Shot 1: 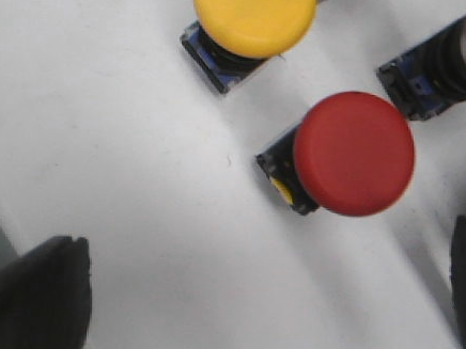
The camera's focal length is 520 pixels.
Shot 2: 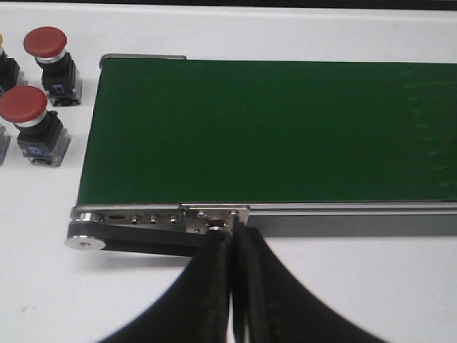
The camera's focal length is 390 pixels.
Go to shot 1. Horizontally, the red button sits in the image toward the right.
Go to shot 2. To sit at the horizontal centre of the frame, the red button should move right.
